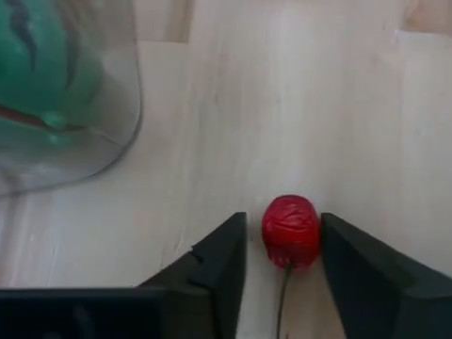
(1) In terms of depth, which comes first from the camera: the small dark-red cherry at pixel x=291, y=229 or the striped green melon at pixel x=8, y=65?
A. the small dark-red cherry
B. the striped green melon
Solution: B
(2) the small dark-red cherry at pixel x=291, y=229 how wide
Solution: 0.7 inches
